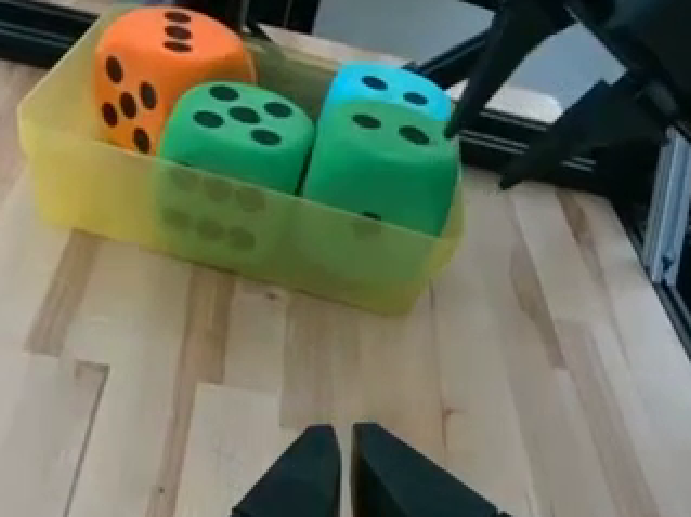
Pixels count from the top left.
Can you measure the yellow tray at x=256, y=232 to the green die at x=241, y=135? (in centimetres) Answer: ~5 cm
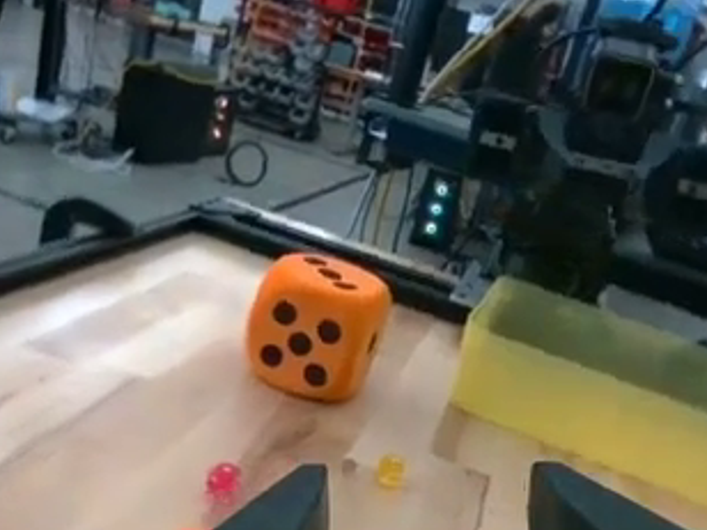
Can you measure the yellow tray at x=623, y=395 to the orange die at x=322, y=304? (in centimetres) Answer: ~22 cm
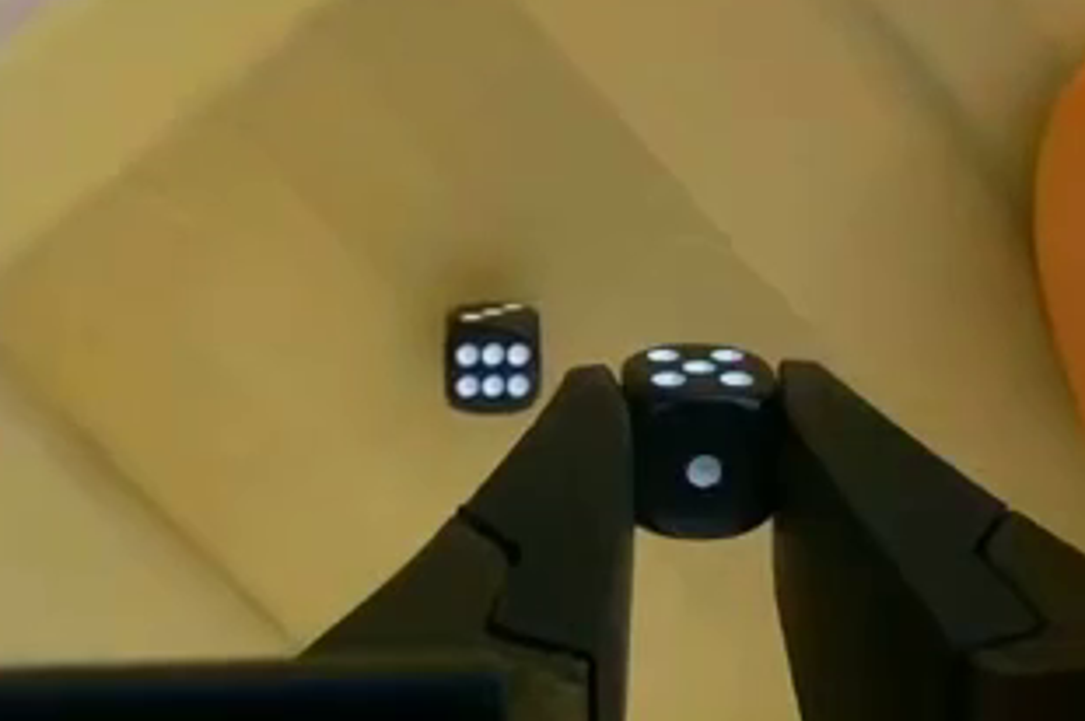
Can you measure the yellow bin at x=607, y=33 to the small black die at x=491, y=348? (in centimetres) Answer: ~5 cm
